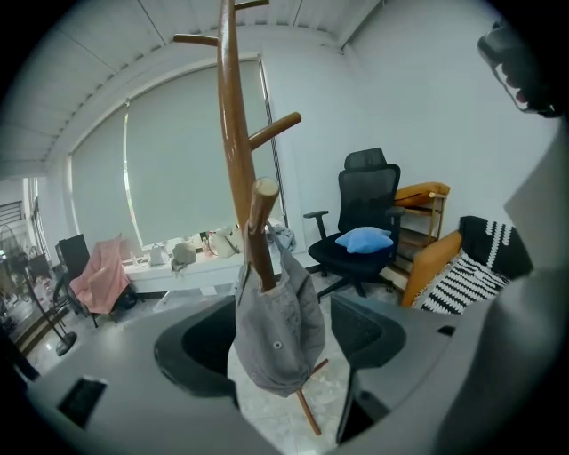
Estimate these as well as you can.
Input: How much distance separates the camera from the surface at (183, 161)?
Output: About 116.1 centimeters.
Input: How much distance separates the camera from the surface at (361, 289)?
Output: About 91.5 centimeters.
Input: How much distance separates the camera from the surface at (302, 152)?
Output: About 114.0 centimeters.
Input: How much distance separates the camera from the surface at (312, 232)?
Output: About 134.5 centimeters.
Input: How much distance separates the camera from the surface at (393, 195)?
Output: About 83.4 centimeters.
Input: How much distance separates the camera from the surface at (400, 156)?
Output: About 98.8 centimeters.
